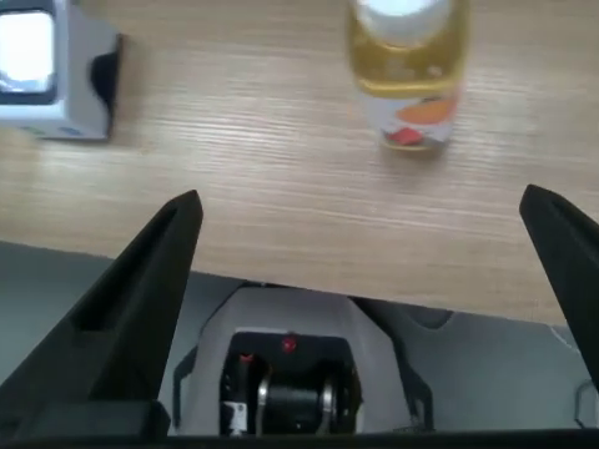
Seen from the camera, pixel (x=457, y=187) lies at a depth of 31.8 centimetres.
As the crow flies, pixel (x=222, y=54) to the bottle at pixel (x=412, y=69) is 25.4 centimetres.
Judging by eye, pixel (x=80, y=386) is 6.5 centimetres from the camera.
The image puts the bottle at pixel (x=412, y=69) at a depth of 18.6 centimetres.
